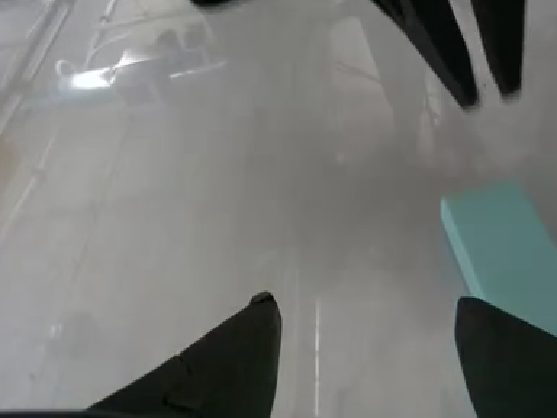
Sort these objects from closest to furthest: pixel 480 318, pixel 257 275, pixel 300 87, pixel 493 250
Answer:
pixel 480 318
pixel 493 250
pixel 257 275
pixel 300 87

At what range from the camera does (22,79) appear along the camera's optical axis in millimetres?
367

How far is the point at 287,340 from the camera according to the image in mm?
174

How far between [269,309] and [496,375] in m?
0.046

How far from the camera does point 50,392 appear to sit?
19.0 centimetres

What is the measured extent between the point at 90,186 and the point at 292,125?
0.373ft

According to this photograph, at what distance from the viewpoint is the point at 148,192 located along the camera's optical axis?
0.249 meters

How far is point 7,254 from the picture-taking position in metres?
0.249

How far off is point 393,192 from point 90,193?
0.160m

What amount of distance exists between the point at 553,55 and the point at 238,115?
0.555ft

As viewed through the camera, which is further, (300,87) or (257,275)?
(300,87)

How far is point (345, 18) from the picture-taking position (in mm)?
304

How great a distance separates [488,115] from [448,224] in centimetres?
7.6

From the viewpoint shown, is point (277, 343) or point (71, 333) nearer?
point (277, 343)

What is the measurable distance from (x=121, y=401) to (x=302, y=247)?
141 mm

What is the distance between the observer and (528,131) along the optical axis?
0.204 meters

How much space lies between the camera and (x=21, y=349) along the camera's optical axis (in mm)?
208

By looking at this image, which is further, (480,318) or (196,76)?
(196,76)

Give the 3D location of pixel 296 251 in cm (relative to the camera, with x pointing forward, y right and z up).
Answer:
(19.8, 0.8, -1.8)

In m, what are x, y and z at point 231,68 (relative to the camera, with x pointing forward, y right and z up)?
(0.302, -0.028, 0.087)

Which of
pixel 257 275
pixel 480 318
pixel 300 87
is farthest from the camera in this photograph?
pixel 300 87

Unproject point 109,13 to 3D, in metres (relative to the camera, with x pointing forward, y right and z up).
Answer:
(0.401, -0.135, 0.157)

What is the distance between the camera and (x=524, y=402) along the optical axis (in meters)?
0.071
